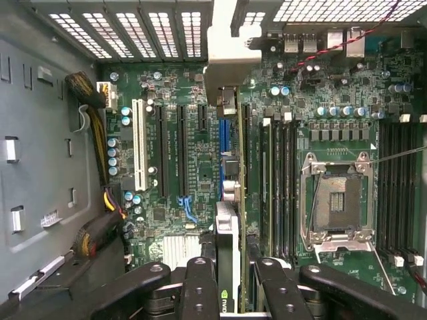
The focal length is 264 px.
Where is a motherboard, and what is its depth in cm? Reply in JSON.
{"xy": [167, 100], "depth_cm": 26.0}
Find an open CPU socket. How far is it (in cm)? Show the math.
Pixel: (337, 196)
Edge pixels: (336, 162), (336, 249)
Apparent size = 249 - 162 = 87 px
Real size ≈ 8.9 cm
Distance from the camera = focal length × real size / apparent size = 264 × 8.9 / 87 = 27.0 cm
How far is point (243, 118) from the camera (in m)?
0.26
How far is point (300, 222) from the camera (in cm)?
27.1
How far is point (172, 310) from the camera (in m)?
0.10
